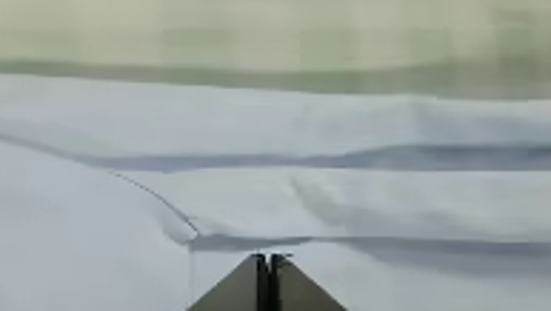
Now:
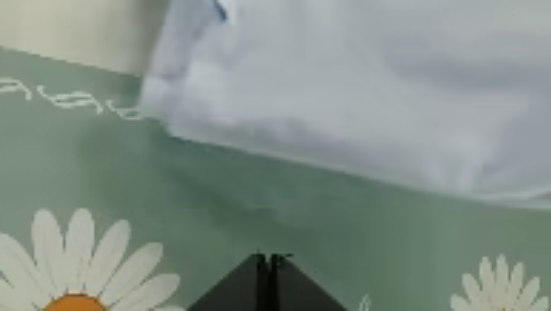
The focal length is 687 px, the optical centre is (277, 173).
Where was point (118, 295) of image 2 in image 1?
out of view
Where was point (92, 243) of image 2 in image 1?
out of view
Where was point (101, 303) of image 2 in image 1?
out of view
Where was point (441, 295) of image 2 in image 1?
out of view
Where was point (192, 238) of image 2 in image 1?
out of view
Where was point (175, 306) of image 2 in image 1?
out of view
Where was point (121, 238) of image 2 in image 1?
out of view
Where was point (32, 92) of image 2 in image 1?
out of view
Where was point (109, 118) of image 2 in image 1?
out of view
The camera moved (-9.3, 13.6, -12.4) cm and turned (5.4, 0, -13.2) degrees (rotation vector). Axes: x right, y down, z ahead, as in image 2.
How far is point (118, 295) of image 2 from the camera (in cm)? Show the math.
Same point in image 1: out of view, so can't triangulate
Estimated depth ≈ 33.9 cm
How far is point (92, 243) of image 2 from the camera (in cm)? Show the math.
Same point in image 1: out of view, so can't triangulate
Estimated depth ≈ 33.4 cm
